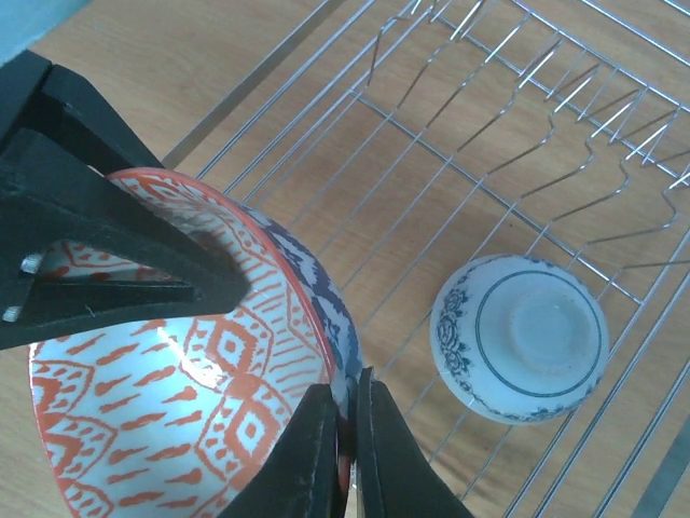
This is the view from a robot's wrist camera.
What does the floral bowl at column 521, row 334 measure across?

10.8 cm

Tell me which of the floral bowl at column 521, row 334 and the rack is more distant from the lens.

The rack

